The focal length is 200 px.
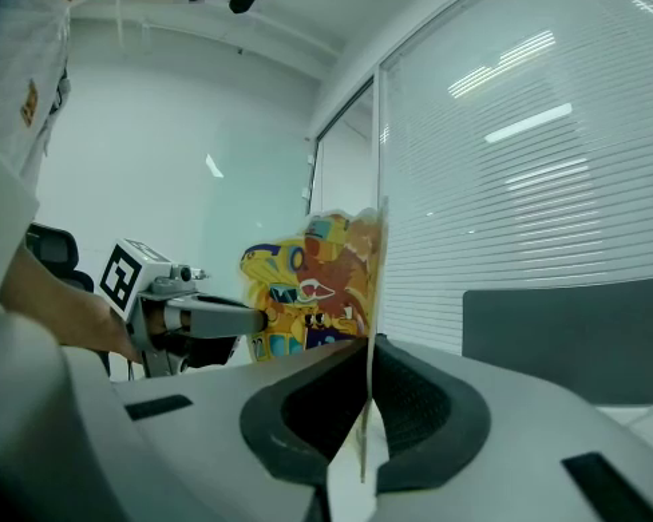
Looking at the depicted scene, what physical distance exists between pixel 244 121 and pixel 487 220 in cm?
202.0

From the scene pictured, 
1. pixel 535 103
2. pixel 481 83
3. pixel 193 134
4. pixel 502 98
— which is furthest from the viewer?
pixel 193 134

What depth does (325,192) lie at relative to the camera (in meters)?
1.927

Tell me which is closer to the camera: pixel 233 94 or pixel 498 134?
pixel 498 134

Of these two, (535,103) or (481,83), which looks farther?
(481,83)

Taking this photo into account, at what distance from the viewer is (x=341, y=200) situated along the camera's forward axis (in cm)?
199.3

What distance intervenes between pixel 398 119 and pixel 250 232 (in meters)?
1.293

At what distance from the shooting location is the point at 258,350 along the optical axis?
0.734 feet

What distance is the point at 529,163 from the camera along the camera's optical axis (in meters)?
0.308

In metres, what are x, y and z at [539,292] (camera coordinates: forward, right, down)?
(0.265, 0.416, 0.078)

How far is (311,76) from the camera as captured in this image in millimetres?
1798

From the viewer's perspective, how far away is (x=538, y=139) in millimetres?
273

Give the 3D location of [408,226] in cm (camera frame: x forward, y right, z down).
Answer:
(68.0, 29.7, -12.2)

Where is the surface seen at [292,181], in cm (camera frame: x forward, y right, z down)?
(167.3, -31.0, -67.5)

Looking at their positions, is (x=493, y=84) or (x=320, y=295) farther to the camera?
(x=493, y=84)

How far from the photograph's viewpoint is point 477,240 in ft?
1.477

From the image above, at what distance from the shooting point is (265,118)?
1.630 metres

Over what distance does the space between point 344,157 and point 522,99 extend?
186.1 centimetres

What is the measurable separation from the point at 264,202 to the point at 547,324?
1753mm

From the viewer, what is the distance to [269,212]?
1.612 meters

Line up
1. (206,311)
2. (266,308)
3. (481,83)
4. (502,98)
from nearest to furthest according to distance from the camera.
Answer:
(206,311) → (266,308) → (502,98) → (481,83)

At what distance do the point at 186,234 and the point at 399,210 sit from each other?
151.7 cm

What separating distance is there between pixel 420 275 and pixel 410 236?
5.82 inches
